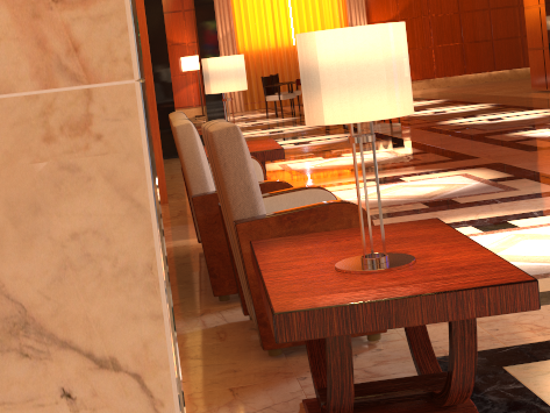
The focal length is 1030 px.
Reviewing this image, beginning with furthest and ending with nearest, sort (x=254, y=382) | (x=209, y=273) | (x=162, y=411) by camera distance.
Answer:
(x=209, y=273) > (x=254, y=382) > (x=162, y=411)

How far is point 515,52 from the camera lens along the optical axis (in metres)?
26.6

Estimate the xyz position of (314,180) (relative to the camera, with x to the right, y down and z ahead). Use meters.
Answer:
(0.38, -0.25, 9.94)

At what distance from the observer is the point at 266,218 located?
412 cm

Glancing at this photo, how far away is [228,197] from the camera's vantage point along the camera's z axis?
13.8 ft

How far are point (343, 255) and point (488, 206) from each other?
411 cm

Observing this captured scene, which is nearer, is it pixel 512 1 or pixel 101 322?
pixel 101 322

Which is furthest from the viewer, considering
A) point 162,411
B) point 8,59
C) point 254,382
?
point 254,382

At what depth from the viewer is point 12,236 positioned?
5.10ft

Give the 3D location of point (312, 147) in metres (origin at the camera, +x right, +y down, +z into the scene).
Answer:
(0.49, -0.79, 13.59)

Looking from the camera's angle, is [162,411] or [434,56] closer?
[162,411]

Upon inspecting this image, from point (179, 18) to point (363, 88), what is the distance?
23.0 meters

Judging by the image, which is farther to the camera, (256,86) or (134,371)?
(256,86)

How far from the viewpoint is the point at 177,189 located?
10560mm

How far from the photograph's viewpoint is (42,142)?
154 cm

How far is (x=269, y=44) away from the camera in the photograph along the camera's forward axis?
2566 centimetres

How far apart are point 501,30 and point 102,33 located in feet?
85.5

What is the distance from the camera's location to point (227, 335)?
466 centimetres

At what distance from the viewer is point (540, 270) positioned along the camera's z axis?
5.23 metres

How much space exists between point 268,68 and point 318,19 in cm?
177

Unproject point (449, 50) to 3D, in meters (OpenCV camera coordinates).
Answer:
(4.49, -4.02, 26.38)

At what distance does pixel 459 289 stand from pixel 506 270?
0.23 meters

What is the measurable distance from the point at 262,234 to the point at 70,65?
263 centimetres
